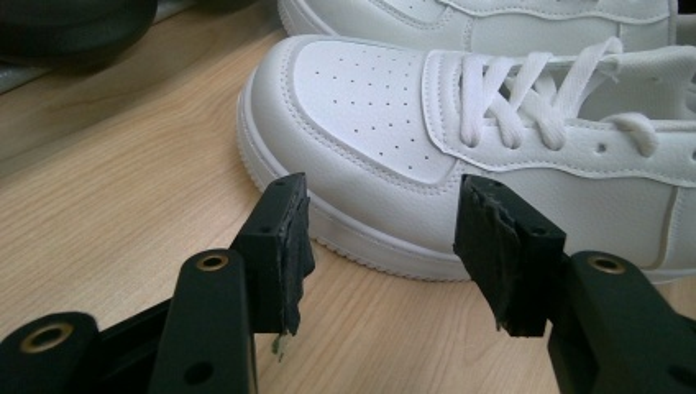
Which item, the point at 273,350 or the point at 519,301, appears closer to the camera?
the point at 519,301

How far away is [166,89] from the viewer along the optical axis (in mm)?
188

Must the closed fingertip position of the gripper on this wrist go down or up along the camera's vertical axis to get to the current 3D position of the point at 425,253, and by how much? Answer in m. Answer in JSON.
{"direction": "down", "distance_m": 0.023}

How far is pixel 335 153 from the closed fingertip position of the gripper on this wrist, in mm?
34

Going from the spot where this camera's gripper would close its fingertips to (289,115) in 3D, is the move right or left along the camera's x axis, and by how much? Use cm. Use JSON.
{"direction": "left", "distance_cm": 3.2}

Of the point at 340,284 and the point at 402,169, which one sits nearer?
the point at 402,169

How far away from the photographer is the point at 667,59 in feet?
0.475

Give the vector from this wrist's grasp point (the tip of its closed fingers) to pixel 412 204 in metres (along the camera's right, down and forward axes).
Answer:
(0.016, 0.001, 0.030)

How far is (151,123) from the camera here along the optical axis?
17.6 cm

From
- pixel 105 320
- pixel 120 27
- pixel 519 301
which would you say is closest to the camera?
pixel 519 301

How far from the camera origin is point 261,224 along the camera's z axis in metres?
0.078

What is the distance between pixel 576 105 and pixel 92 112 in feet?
0.712

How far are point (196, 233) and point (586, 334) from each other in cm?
14.7

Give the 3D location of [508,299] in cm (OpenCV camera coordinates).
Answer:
(3.5, 2.2, 7.7)

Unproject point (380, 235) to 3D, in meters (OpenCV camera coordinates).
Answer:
(0.013, 0.016, 0.151)

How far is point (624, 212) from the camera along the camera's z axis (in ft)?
0.470

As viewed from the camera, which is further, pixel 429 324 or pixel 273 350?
pixel 429 324

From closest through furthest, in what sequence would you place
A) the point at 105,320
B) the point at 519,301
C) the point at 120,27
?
the point at 519,301 < the point at 105,320 < the point at 120,27

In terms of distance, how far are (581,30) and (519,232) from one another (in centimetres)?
16.2

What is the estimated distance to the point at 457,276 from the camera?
173 millimetres

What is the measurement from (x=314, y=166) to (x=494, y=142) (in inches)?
2.78

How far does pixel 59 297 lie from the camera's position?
134 mm

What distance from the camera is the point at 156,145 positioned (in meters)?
0.172

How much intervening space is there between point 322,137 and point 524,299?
0.291 feet

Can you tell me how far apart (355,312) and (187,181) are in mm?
100

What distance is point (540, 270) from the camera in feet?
0.239

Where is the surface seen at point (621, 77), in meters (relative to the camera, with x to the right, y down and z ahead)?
(0.115, -0.050, 0.148)
